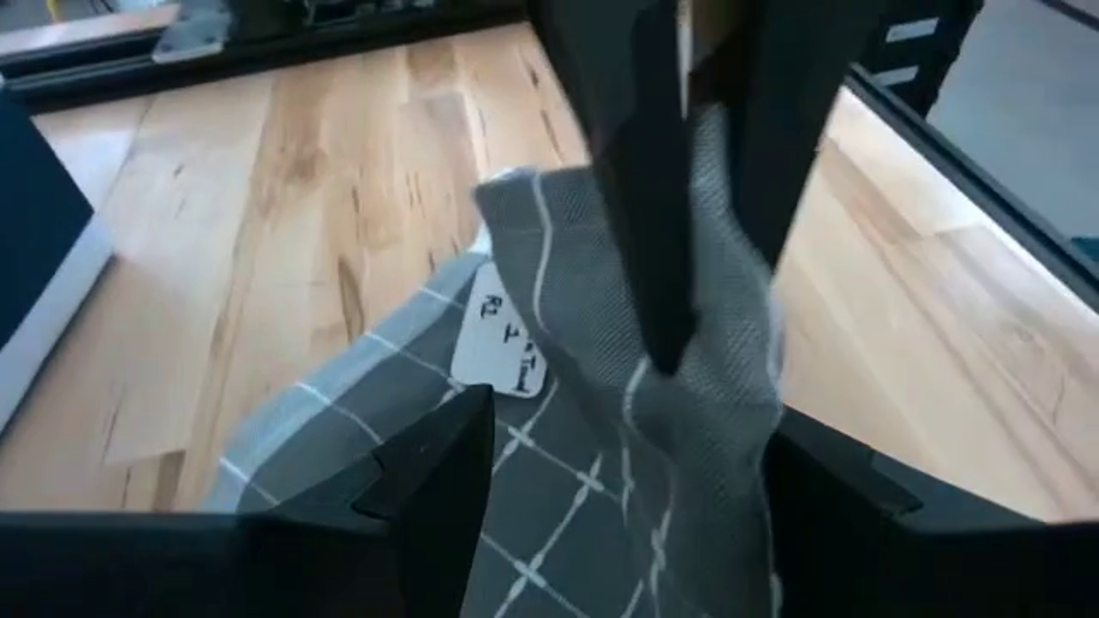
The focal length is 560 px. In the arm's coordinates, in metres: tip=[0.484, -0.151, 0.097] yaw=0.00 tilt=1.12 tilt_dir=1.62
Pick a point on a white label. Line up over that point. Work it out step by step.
White label: pixel (502, 337)
Spot straight below the gripper: (605, 412)
Error right in the picture ≈ -0.039 m
Error up in the picture ≈ 0.090 m
Picture right, in the arm's axes = (cos(yaw), sin(yaw)) = (cos(0.00), sin(0.00)) = (1.000, 0.000)
Picture up, in the arm's axes = (-sin(yaw), cos(yaw)) = (0.000, 1.000)
Move = error right * picture right + error up * picture up = -0.039 * (1.000, 0.000) + 0.090 * (0.000, 1.000) = (-0.039, 0.090) m
Target = tip + move = (0.484, -0.151) + (-0.039, 0.090) = (0.445, -0.061) m
Length of the move = sqrt((-0.039)^2 + 0.090^2) = 0.098 m
Lined up to begin with (within 0.02 m)? 0.098 >= 0.02, so no
